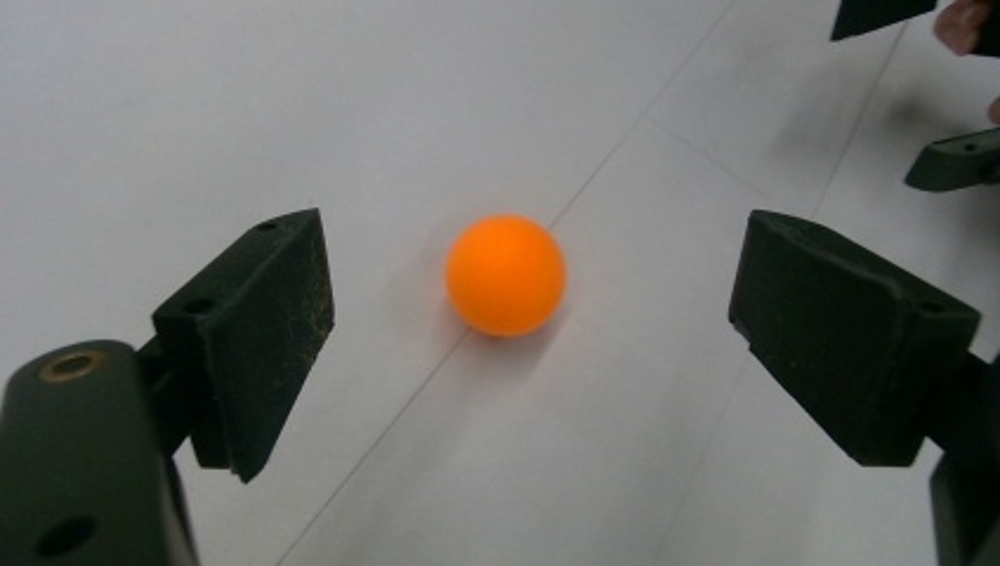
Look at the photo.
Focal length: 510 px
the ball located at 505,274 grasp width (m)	0.038
